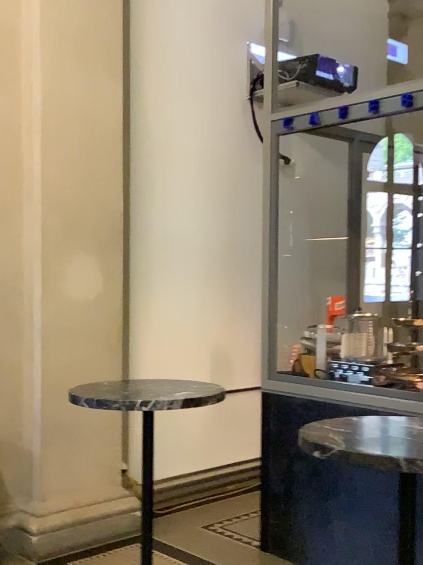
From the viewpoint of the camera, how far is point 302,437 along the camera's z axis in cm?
227

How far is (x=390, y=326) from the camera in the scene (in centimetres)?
438

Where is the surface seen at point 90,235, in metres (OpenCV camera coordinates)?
(-0.72, -0.28, 4.69)

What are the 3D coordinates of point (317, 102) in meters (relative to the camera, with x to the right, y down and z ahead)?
(0.57, -0.96, 4.18)

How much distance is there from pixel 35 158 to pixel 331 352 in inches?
79.4

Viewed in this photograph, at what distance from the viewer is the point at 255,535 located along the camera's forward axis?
4626mm

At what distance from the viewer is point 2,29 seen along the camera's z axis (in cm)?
458

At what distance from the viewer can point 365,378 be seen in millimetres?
4153

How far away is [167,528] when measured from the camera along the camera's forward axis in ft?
15.6

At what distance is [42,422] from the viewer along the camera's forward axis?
447 centimetres

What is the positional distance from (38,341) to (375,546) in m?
2.14

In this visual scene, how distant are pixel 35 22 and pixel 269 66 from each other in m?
1.35

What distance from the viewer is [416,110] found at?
3.74 meters

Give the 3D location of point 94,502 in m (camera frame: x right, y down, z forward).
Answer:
(-0.70, 1.31, 4.64)

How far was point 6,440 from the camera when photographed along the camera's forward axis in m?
4.50
